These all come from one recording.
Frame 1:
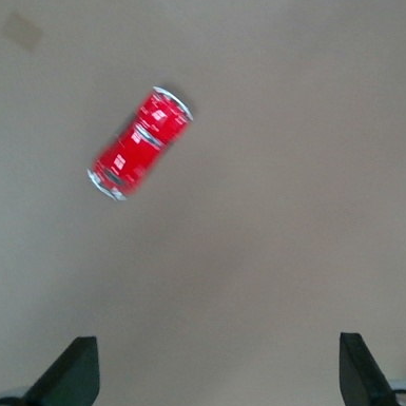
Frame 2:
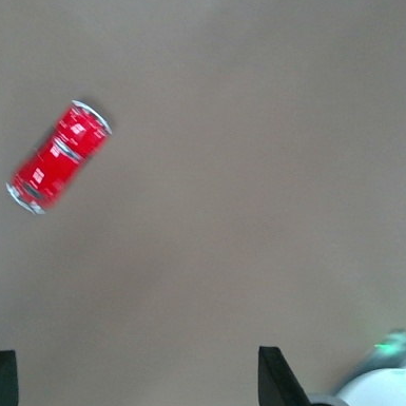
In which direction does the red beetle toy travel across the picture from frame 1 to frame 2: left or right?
left

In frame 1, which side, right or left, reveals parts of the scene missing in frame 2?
left

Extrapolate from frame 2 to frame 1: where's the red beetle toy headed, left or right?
right

